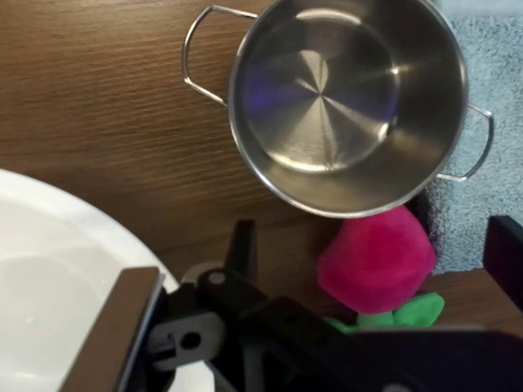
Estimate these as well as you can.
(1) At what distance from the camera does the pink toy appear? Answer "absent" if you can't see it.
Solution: 21.5 centimeters.
